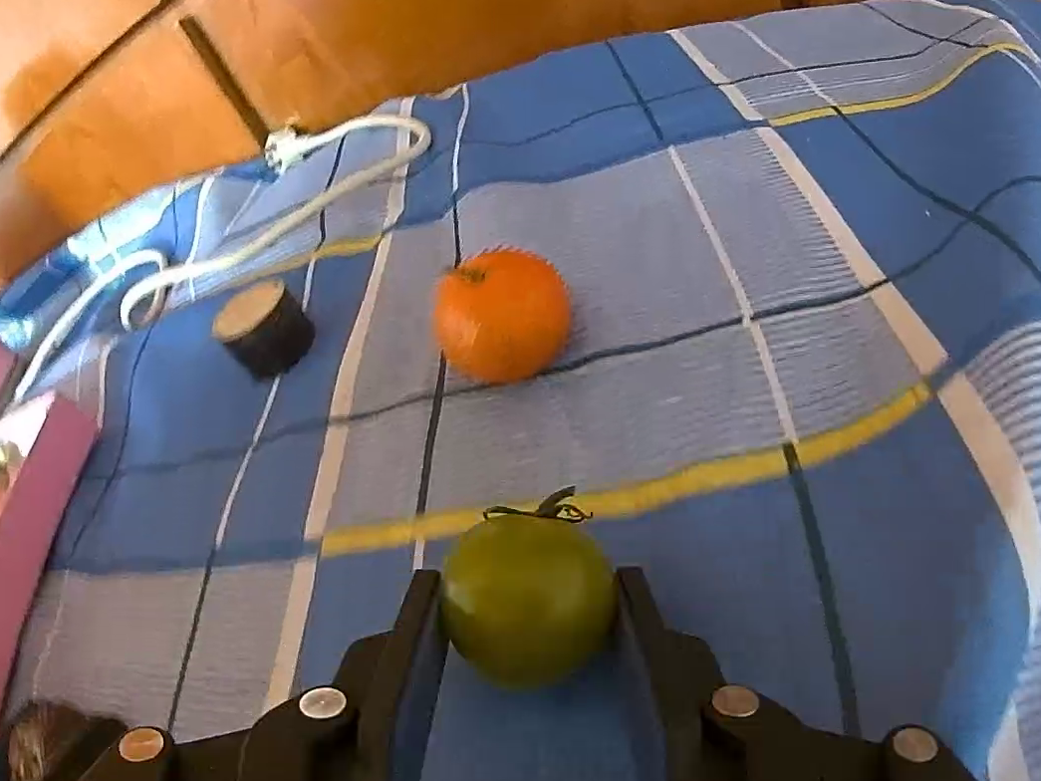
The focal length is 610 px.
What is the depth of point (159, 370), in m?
0.262
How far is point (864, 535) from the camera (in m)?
0.111
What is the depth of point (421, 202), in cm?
27.0
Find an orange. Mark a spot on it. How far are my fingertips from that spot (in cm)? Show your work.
Where the fingertips would meet: pixel (530, 591), depth: about 12.9 cm
Orange: pixel (502, 309), depth: about 16.1 cm
Ahead = object depth - fingertip depth = 16.1 - 12.9 = 3.2 cm
Right of the fingertips: about -0.7 cm
Down from the fingertips: about -6.7 cm
Straight-line distance = sqrt(ahead^2 + right^2 + down^2) = sqrt(3.2^2 + (-0.7)^2 + (-6.7)^2) = 7.5 cm
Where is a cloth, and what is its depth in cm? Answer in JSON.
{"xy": [939, 386], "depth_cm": 11.9}
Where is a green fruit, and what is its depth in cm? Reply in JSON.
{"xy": [530, 592], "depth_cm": 10.1}
